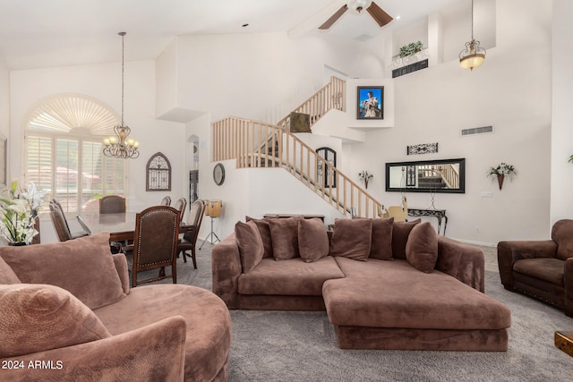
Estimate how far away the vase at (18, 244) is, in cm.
204.5
